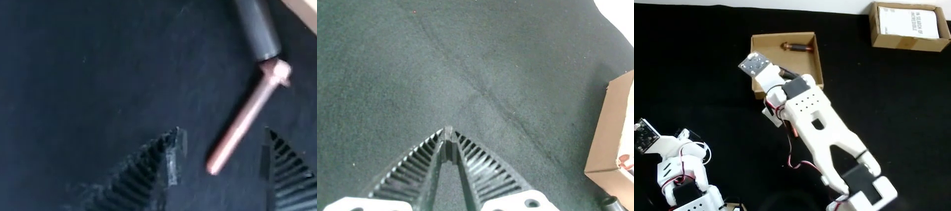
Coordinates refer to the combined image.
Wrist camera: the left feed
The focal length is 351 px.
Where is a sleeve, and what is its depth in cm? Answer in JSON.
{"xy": [256, 23], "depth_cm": 19.0}
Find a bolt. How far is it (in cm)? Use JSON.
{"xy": [247, 119], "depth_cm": 20.4}
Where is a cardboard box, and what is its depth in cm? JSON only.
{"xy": [309, 4], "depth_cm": 15.6}
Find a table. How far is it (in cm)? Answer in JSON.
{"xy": [50, 20], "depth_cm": 19.7}
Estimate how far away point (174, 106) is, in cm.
20.8
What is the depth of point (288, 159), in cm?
11.0
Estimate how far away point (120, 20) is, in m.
0.199
